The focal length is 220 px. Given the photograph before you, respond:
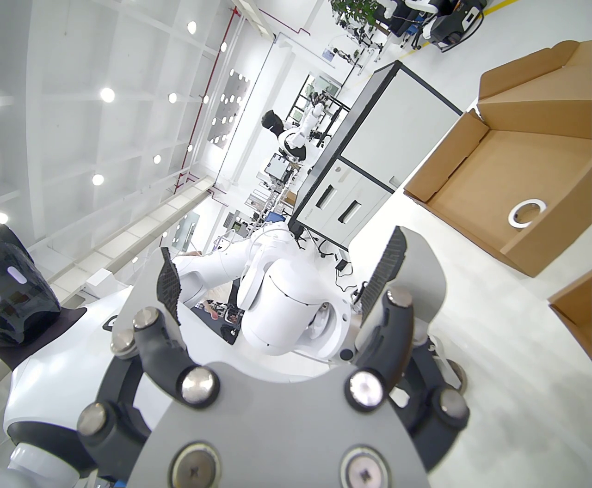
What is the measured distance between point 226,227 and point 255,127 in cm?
280.3

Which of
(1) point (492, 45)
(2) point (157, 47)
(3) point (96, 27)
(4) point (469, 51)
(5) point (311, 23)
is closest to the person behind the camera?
(1) point (492, 45)

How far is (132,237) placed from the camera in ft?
17.36

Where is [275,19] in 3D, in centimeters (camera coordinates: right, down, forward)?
(-16.2, -514.1, 499.1)

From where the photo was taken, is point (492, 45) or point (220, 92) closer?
point (492, 45)

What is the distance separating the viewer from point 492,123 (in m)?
0.43

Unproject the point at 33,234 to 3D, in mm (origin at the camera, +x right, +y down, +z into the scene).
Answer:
(-4067, -34, 3437)

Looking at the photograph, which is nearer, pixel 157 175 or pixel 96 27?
pixel 96 27

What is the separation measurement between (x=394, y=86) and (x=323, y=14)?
5708mm

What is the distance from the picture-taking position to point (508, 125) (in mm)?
388

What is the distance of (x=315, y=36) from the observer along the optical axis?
4.81m

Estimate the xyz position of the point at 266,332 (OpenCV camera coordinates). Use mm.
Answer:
(-20, 108, 249)

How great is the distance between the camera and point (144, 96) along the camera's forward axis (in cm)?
409.2

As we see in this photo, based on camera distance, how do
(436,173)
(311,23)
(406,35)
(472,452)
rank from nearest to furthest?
(472,452), (436,173), (406,35), (311,23)

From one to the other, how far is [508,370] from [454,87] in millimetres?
2634

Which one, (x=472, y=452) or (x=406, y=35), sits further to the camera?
(x=406, y=35)

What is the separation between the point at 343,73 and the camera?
506.8cm

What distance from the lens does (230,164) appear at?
20.480 feet

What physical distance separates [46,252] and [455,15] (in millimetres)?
6837

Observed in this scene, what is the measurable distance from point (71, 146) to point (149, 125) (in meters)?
1.62

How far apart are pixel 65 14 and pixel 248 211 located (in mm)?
4646

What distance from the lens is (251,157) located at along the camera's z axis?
19.986 ft

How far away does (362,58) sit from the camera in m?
4.57
